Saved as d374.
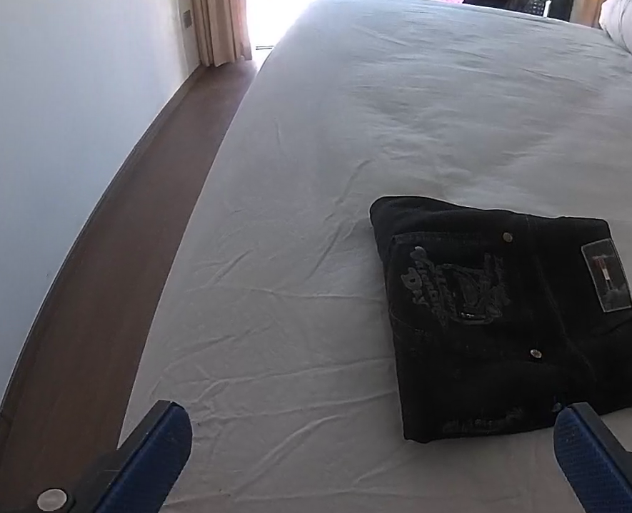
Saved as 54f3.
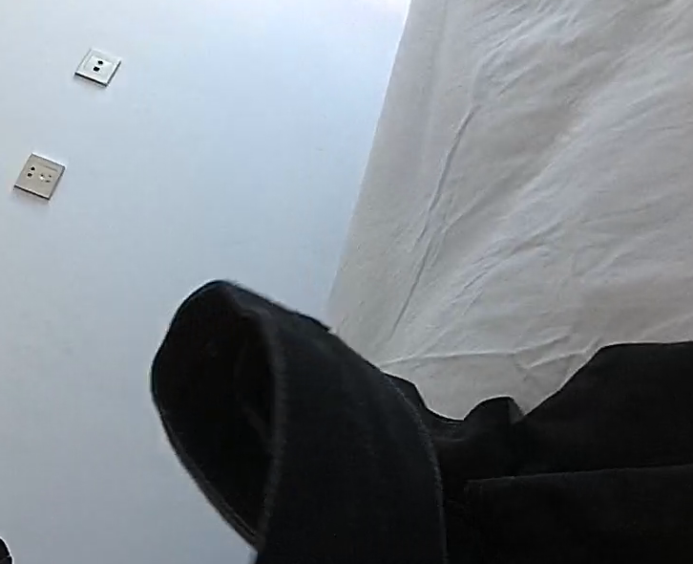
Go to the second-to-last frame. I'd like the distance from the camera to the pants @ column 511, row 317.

37.2 cm

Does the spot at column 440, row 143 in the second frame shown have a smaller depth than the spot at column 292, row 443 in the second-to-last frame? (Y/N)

N

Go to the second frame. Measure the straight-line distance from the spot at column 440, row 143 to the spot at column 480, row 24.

16.5 cm

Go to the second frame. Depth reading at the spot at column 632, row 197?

32.3 cm

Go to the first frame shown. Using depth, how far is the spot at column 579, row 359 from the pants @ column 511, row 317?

7.9 cm

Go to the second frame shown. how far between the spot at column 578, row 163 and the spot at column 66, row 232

115.3 cm

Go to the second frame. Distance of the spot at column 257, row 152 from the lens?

149.8 cm

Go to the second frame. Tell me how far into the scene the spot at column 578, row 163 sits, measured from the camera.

37.5 cm

